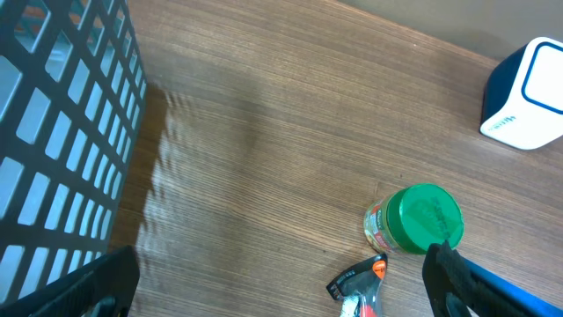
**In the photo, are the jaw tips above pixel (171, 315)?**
Yes.

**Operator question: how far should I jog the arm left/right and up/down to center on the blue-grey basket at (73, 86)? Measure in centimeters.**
12.5 cm left and 3.7 cm up, then it's aligned.

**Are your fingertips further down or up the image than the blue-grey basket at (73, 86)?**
In the image, the fingertips appear further down.

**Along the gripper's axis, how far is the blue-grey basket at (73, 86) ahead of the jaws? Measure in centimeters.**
The blue-grey basket at (73, 86): 10.1 cm.

